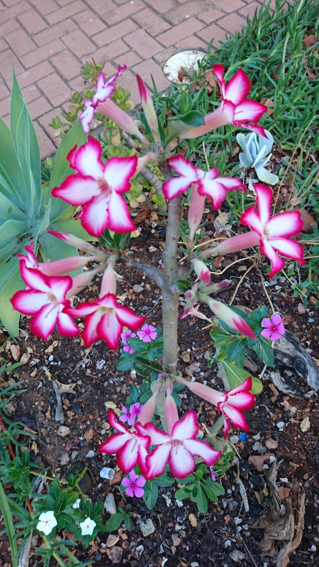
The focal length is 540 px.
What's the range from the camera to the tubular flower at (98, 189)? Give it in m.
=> Depth: 0.500 metres.
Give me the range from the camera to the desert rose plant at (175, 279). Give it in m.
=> I'd estimate 0.584 metres.
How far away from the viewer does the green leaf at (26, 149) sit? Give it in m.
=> I'd estimate 0.911 metres.
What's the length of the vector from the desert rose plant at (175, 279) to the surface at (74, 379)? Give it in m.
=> The distance is about 0.453 metres.
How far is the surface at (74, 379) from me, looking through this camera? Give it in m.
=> The depth is 0.966 metres.
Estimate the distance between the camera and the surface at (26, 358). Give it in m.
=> Close to 0.998 metres.
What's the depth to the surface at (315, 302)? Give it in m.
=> 0.993 metres from the camera.
